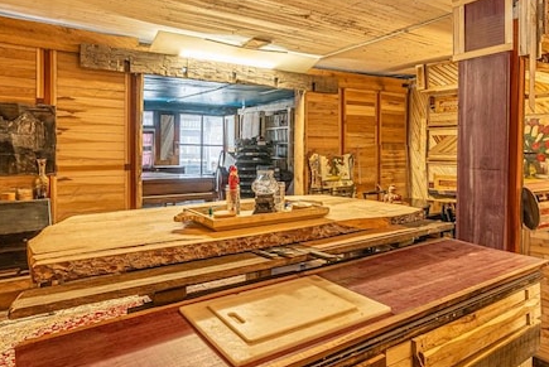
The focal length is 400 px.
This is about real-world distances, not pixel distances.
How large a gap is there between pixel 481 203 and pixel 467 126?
1.84 feet

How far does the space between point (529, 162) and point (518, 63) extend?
2.30 metres

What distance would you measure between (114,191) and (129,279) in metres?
3.91

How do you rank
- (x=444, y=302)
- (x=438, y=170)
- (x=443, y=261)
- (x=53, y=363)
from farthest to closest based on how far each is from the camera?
(x=438, y=170), (x=443, y=261), (x=444, y=302), (x=53, y=363)

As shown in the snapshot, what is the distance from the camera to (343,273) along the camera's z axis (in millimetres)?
1830

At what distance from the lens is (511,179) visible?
252 centimetres

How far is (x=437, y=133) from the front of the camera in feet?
21.3

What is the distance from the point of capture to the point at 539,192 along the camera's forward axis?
3050mm

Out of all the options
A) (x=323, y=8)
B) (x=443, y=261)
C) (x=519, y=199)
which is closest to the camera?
(x=443, y=261)

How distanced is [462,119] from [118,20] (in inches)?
146

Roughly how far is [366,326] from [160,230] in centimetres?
105

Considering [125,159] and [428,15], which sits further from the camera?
[125,159]

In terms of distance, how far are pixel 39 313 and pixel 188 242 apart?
552 mm

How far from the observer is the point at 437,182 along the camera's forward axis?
6399 millimetres

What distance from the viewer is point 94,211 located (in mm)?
5008

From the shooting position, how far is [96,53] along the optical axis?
4828mm

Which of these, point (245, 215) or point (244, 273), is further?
point (245, 215)

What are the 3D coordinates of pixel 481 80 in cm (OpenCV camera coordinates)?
(145, -73, 266)

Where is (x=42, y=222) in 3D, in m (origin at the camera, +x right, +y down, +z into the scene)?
(-2.29, 0.38, 4.32)

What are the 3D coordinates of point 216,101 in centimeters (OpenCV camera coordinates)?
(-153, -224, 1112)

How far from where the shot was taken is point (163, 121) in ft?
40.1

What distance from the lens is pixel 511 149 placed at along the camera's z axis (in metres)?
2.50

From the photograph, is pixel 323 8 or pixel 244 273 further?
pixel 323 8
